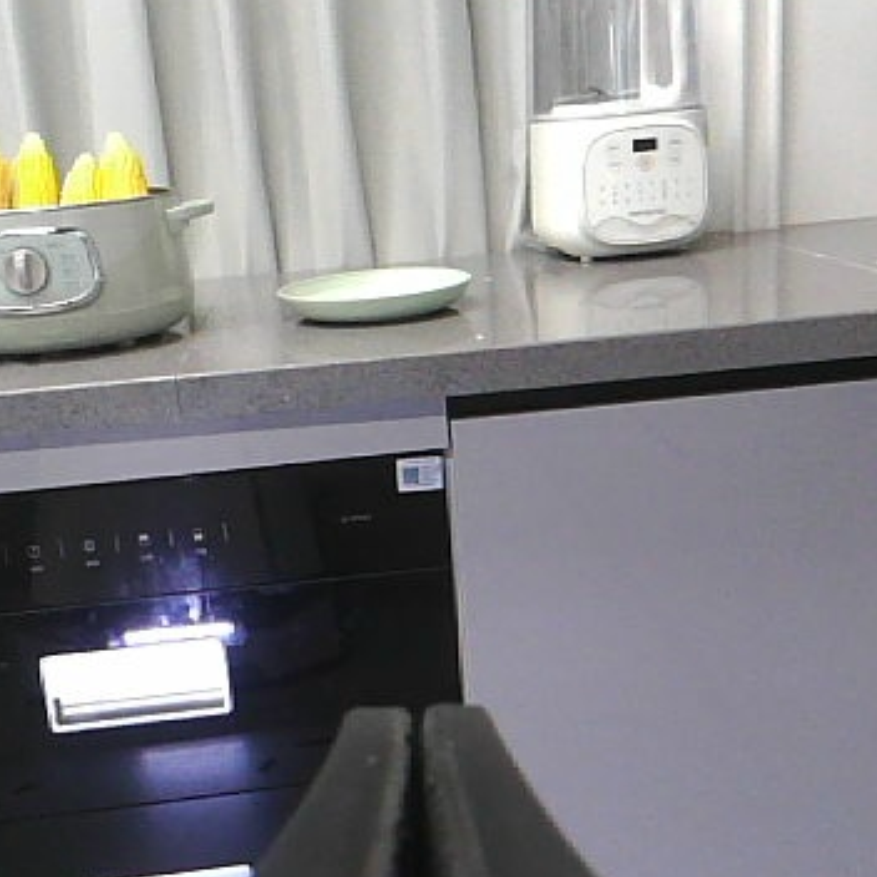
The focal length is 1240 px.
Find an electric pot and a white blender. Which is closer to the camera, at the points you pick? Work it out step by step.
Electric pot: pixel (16, 280), depth ≈ 109.5 cm
White blender: pixel (614, 85), depth ≈ 152.2 cm
Depths: 109.5 < 152.2
Answer: electric pot
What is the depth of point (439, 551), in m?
1.125
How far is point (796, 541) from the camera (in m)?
1.145
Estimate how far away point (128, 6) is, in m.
1.532
